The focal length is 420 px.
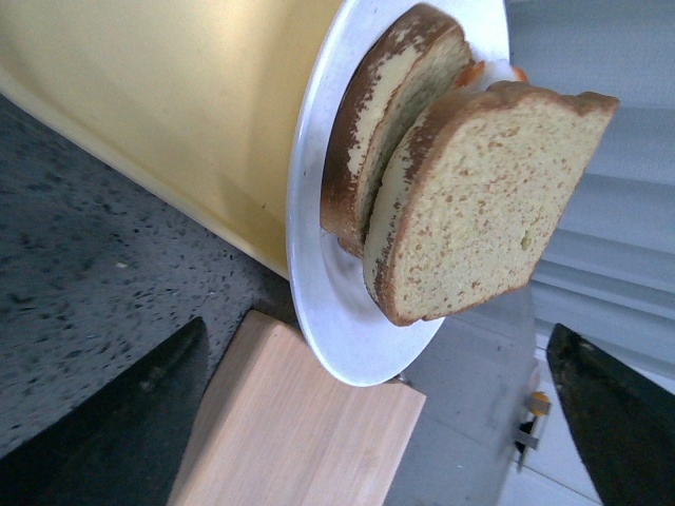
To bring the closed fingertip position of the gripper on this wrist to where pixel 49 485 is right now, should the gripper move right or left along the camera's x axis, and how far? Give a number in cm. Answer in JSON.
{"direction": "left", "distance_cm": 4.9}

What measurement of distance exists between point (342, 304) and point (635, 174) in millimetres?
406

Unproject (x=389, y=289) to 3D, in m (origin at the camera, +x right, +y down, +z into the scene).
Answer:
(0.020, 0.012, 0.163)

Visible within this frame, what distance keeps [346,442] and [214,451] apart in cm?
10.4

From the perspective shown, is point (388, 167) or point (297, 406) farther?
point (297, 406)

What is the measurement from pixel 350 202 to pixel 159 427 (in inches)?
3.78

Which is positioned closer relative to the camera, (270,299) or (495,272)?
(270,299)

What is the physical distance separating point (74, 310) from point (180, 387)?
51 mm

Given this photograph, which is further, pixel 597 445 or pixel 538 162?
pixel 538 162

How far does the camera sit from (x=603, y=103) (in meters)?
0.197

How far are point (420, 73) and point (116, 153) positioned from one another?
104 mm

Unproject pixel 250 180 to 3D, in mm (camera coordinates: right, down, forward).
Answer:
(-30, -28, 149)

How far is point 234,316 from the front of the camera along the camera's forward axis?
0.165 m

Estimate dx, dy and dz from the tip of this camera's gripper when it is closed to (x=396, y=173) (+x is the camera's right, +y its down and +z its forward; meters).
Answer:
(0.010, -0.048, 0.045)

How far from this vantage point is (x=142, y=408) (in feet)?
0.239

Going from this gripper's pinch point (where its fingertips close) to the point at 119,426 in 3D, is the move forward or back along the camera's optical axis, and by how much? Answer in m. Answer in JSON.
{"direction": "back", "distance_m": 0.034}

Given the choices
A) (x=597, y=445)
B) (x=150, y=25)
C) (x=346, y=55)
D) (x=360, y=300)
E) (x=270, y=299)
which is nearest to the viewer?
(x=597, y=445)

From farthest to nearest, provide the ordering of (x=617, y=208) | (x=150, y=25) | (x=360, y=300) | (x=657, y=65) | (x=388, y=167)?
(x=617, y=208), (x=657, y=65), (x=360, y=300), (x=388, y=167), (x=150, y=25)

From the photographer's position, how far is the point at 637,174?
0.425 metres

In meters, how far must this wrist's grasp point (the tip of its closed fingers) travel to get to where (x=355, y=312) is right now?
0.088

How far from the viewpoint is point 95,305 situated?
0.392ft

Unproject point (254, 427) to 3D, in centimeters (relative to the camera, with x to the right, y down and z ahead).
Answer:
(-3.3, 6.7, 16.8)

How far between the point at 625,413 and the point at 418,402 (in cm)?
26.0

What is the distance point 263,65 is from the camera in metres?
0.141

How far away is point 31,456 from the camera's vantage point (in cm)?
6.1

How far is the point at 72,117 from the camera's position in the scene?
0.094 m

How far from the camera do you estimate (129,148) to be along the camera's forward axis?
108 mm
